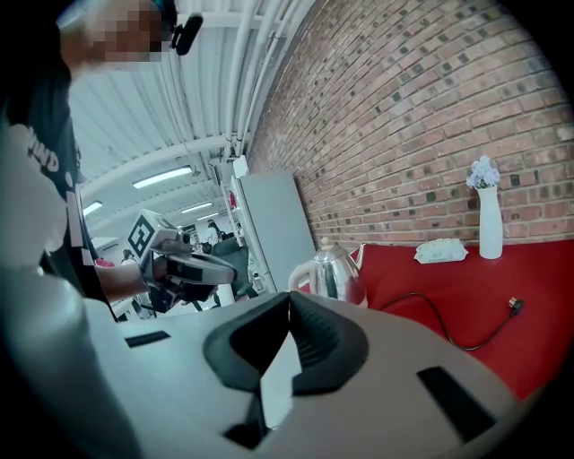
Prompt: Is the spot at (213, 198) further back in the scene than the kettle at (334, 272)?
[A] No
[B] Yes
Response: B

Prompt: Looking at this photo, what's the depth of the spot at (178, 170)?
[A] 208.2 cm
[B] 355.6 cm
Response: A

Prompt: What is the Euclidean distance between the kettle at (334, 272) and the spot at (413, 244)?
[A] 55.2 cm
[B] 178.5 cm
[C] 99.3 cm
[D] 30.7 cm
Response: A

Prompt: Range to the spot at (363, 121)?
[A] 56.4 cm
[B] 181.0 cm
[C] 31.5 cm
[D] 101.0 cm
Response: A

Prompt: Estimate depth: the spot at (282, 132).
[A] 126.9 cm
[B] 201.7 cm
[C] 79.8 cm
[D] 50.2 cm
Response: A

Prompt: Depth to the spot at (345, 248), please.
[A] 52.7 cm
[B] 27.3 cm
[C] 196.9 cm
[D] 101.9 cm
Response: D

